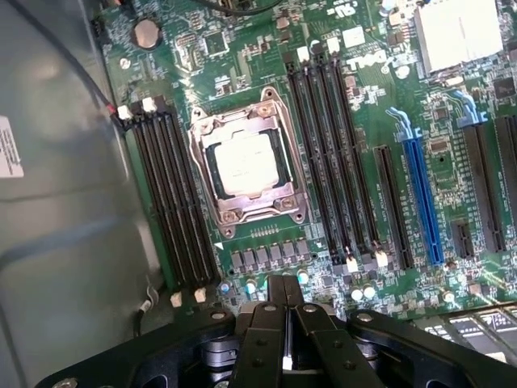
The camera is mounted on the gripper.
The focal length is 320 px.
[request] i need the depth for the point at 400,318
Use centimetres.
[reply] 23.9
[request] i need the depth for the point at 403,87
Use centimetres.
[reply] 22.0
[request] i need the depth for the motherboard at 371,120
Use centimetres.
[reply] 22.5
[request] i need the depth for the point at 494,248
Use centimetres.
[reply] 21.4
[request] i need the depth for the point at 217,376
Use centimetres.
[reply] 10.1
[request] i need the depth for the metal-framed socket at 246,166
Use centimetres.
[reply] 23.4
